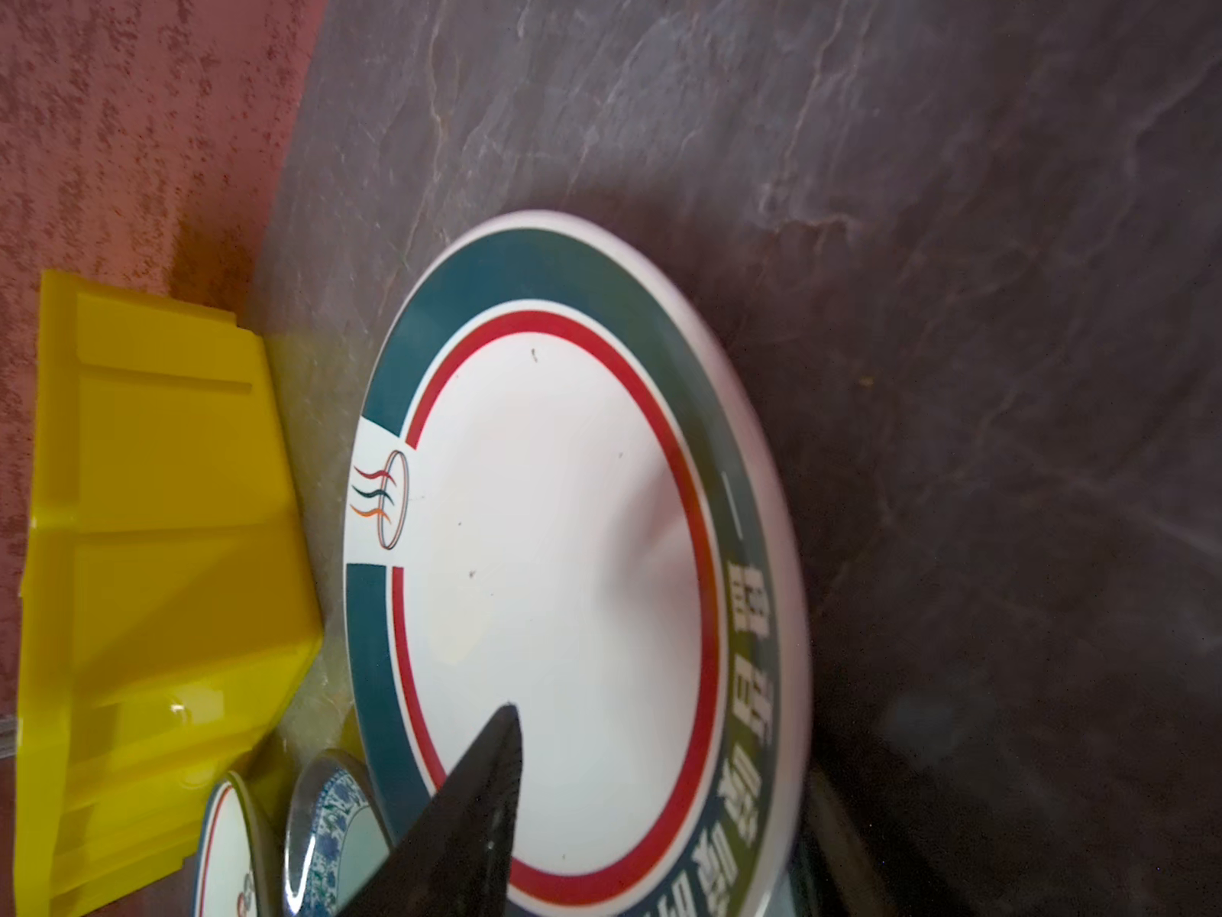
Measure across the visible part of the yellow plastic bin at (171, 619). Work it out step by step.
Physical size ≈ 40.2 cm
Opposite edges: (162, 875), (181, 302)
Apparent size = sqrt((181 - 162)^2 + (875 - 302)^2) = 573 px
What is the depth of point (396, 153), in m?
0.220
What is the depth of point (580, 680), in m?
0.119
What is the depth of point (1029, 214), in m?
0.076
